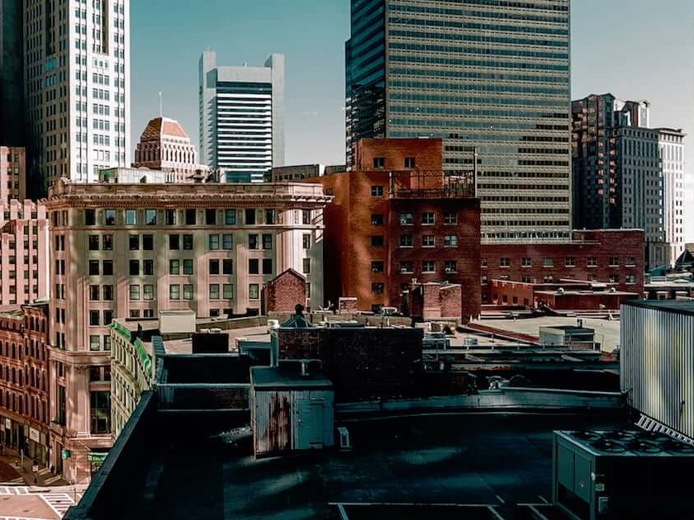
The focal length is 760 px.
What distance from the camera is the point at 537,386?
3693 centimetres

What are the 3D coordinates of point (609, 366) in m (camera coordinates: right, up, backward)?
(13.05, -5.43, -41.60)

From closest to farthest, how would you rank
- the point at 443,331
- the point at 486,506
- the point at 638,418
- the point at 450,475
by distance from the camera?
the point at 486,506
the point at 450,475
the point at 638,418
the point at 443,331

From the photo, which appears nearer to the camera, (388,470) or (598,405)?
(388,470)

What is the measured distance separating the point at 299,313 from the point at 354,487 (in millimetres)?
16400

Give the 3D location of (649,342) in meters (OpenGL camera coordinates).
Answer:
(9.66, -2.69, -26.83)

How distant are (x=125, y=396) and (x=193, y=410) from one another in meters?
37.4

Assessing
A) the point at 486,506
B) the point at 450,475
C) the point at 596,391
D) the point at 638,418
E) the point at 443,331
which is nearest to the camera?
the point at 486,506

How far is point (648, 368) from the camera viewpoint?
27.2 meters

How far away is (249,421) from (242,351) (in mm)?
11216

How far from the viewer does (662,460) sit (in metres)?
18.3

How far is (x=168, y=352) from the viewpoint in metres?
50.6

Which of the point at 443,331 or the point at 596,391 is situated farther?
the point at 443,331

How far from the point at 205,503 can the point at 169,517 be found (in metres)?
1.28

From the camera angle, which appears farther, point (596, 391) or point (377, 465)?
point (596, 391)

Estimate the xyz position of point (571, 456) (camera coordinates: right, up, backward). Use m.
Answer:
(5.02, -4.52, -18.66)

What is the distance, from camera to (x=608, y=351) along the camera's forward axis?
50846 millimetres

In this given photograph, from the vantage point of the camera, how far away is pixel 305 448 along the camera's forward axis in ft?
78.7

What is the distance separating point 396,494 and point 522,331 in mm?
43281

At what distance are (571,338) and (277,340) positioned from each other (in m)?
27.4

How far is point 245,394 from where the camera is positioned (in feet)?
95.4

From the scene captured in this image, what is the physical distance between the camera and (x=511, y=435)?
26815mm

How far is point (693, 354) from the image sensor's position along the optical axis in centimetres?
2423
